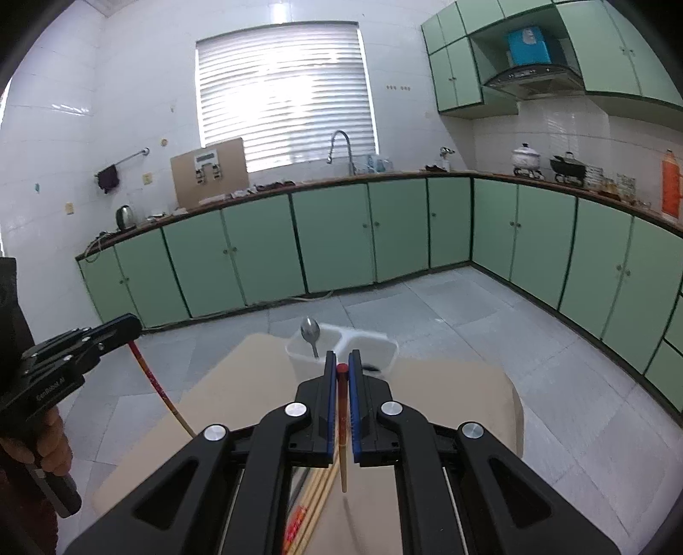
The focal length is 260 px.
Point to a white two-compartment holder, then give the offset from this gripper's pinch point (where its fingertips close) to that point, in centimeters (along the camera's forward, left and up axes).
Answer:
(376, 349), offset (22.7, -4.8, -4.4)

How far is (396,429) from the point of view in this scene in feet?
0.21

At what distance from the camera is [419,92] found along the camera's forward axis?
182.9 cm

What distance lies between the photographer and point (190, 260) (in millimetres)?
1497

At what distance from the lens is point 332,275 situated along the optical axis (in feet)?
5.79

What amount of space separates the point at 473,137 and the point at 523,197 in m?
1.30

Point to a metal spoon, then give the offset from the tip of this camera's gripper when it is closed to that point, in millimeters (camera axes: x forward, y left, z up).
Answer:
(310, 330), offset (258, 46, -22)

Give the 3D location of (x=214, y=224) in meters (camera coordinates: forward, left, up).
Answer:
(1.449, 0.784, 0.410)

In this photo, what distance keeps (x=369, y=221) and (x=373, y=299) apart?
509 mm

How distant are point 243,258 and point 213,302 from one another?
0.39 m

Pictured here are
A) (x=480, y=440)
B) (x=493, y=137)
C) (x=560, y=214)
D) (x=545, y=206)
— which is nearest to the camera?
(x=480, y=440)

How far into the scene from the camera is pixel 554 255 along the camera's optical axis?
1.15 meters

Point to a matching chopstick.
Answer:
(342, 426)

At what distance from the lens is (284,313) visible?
170.0 centimetres

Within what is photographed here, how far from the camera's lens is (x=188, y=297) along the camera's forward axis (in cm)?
159.4

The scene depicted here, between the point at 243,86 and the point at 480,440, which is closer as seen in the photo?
the point at 480,440

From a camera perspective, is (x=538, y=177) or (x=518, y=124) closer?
(x=538, y=177)

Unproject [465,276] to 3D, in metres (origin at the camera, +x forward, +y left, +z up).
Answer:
(1.886, -0.965, 0.113)

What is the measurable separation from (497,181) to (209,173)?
197.1 cm

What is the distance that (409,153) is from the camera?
6.762 ft
